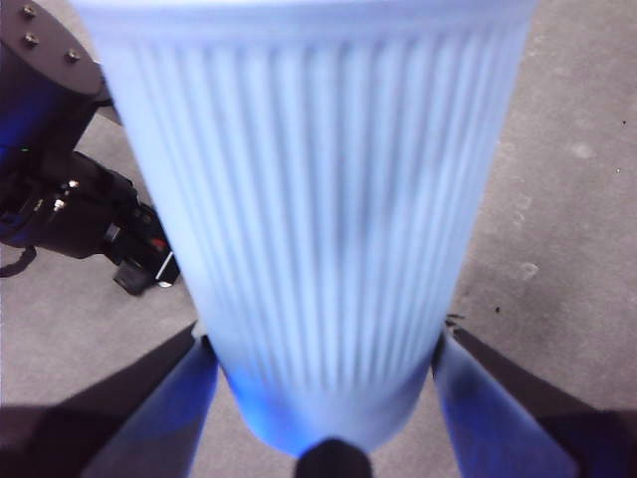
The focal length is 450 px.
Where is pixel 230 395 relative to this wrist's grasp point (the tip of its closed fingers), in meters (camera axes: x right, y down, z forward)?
(-0.067, 0.085, 0.182)

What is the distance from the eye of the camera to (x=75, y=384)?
325 millimetres

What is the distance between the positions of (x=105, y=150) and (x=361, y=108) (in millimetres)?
458

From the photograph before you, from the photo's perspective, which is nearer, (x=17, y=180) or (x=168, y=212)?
(x=168, y=212)

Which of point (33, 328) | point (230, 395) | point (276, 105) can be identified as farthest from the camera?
point (33, 328)

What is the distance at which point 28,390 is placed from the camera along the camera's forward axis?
12.80 inches

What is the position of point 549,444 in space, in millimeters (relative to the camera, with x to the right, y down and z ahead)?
(37, 34, 74)

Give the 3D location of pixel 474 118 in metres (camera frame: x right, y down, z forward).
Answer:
(0.021, -0.017, 0.064)

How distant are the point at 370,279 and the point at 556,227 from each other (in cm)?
34.2

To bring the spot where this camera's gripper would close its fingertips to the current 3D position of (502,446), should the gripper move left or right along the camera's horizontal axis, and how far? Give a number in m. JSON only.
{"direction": "right", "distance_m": 0.035}

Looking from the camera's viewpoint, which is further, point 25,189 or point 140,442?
point 25,189

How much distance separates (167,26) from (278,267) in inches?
1.47

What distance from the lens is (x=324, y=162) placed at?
0.200 ft

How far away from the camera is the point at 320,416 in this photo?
0.103 meters

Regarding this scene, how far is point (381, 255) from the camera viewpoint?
73mm

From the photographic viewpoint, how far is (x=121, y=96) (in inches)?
2.52

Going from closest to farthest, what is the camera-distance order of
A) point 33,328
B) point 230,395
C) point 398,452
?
point 398,452 → point 230,395 → point 33,328

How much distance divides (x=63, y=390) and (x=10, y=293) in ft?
0.347

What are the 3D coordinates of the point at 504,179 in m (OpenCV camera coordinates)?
(0.156, -0.051, 0.396)

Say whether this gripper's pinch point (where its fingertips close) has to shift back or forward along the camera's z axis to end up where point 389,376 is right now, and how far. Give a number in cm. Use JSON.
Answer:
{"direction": "back", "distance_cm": 3.5}

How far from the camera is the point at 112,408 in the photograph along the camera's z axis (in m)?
0.078

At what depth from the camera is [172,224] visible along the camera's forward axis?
77 mm

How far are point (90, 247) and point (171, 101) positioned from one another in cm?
28.1

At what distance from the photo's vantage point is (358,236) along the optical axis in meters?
0.069

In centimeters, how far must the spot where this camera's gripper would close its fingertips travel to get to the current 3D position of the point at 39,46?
20.0

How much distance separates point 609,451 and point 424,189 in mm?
44
